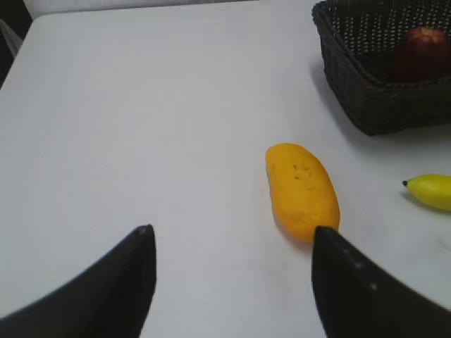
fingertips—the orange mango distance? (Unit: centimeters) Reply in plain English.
The distance from the fingertips to the orange mango is 24.6cm.
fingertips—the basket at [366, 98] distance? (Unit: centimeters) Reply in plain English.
The distance from the fingertips to the basket is 36.1cm.
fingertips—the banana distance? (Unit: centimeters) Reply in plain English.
The distance from the fingertips to the banana is 34.5cm.
